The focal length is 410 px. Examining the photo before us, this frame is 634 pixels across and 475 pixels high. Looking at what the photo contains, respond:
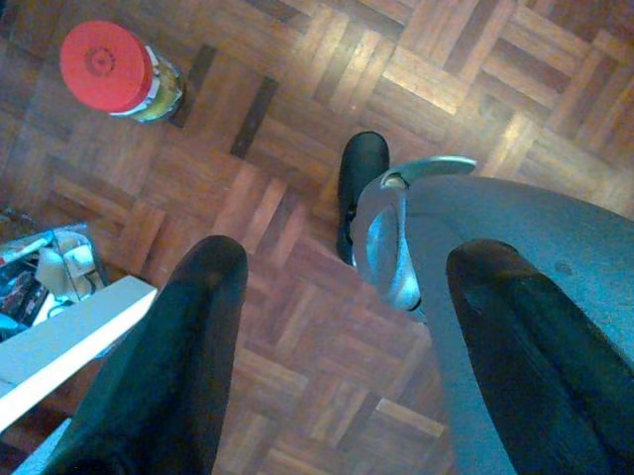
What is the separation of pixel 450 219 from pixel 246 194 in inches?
19.26

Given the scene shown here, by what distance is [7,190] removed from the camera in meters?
0.626

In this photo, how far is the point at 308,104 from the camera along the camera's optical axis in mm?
596

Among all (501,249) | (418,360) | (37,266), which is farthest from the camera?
(418,360)

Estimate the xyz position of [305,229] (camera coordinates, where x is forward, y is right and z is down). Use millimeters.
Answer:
(636, -22, -18)

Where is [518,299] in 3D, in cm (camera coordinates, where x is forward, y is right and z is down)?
(7.2, 3.6, 1.1)

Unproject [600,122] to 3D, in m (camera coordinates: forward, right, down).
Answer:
(0.601, 0.427, -0.181)

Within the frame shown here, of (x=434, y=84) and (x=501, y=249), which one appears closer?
(x=501, y=249)

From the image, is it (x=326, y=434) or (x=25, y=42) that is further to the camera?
(x=326, y=434)

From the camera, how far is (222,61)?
585 millimetres

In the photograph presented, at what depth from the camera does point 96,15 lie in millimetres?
574

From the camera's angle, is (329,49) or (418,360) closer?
(329,49)

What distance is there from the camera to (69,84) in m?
0.464

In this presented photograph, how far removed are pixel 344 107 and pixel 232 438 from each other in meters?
0.599

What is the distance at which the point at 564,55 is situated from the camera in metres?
0.583

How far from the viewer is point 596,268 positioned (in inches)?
4.39

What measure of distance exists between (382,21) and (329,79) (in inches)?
4.40

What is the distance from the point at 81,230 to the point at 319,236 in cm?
36.8

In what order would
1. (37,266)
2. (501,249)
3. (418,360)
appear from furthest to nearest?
1. (418,360)
2. (37,266)
3. (501,249)

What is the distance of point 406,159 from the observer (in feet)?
2.001

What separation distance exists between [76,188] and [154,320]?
26.44 inches

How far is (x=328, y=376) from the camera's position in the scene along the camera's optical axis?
690 millimetres

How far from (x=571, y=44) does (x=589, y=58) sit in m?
0.036
